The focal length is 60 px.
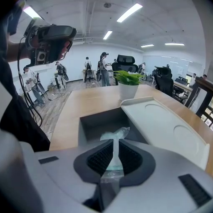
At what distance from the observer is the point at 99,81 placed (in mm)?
4080

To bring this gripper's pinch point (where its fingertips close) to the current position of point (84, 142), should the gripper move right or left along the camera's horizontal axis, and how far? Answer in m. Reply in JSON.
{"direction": "left", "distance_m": 0.067}

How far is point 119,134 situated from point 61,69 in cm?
413.2

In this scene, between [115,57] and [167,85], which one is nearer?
[167,85]

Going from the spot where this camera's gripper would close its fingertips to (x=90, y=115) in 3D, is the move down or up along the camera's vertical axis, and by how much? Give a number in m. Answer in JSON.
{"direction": "up", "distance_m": 0.031}

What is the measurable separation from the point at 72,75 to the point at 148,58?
6291 mm

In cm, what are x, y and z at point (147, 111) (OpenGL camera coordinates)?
(11.5, -1.3, -15.5)

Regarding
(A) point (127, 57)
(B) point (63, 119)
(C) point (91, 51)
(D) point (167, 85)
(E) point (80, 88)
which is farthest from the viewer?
(C) point (91, 51)

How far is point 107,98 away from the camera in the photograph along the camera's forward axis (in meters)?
0.38

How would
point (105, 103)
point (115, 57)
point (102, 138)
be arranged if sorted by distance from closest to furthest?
point (102, 138) → point (105, 103) → point (115, 57)

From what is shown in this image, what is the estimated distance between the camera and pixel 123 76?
26.4 cm

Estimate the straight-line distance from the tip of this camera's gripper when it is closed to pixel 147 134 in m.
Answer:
0.07

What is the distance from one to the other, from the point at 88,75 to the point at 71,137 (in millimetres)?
4963

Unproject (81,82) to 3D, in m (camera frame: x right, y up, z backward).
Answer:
(-1.737, 1.624, -4.073)

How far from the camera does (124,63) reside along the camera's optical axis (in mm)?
1017

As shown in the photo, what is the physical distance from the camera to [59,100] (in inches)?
84.08

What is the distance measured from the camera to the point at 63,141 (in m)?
0.17

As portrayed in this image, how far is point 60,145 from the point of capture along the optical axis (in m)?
0.15

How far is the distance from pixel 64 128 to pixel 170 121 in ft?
1.11

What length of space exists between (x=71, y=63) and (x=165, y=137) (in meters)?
5.64

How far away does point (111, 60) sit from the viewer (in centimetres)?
420.9

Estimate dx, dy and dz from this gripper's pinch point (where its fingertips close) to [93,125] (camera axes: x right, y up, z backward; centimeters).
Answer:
(-5.0, -0.7, -9.2)

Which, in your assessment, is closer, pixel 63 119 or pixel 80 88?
pixel 63 119

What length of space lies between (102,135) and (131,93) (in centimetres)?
23.7

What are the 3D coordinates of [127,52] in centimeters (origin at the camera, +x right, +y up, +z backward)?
(152.6, 431.2, -398.2)

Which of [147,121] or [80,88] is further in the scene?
[80,88]

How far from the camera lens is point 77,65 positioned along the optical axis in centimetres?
403.7
